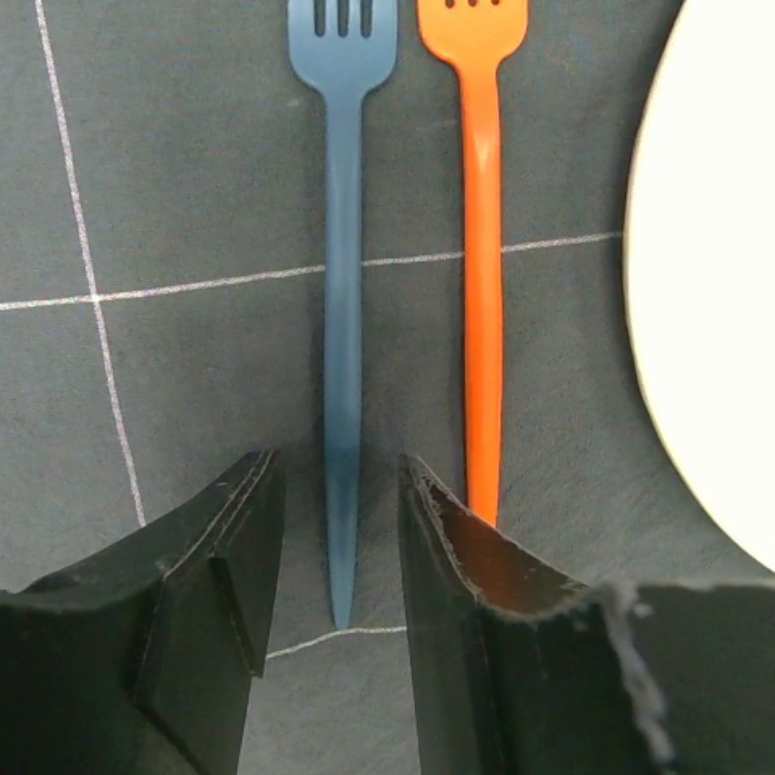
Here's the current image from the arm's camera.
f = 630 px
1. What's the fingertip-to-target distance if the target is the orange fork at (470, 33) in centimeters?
9.7 centimeters
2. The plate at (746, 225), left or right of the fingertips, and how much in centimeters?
right by 9.1 centimeters
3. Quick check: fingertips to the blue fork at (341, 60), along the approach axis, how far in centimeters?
5.2 centimeters
